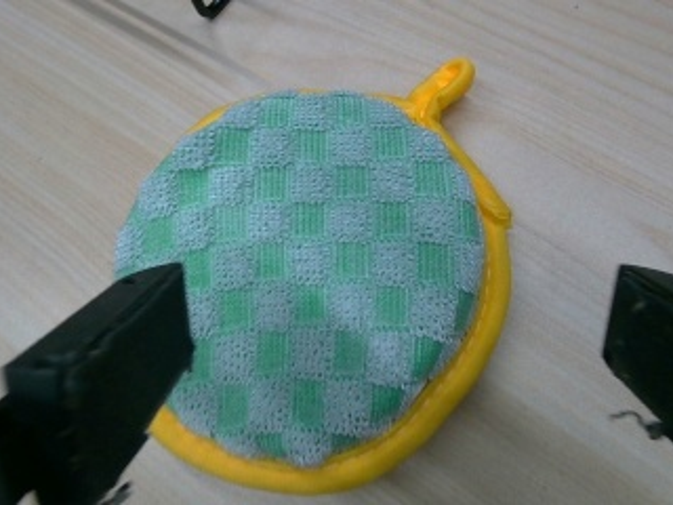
Point to the pot holder, then give the depth in m.
column 318, row 278, 0.120 m
how far away is point column 160, row 470 from the camera in this shot
Report lengths in m. Reply in plain English.
The distance between the camera and point column 160, row 470 comes out to 0.142 m.
Need to know how much deeper point column 562, row 173 is than point column 308, row 177. Report lengths in m. Reply in plain English.
Point column 562, row 173 sits deeper in the scene than point column 308, row 177, by 0.024 m.
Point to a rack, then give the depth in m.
I'd need a view that shows the rack, and this one doesn't.
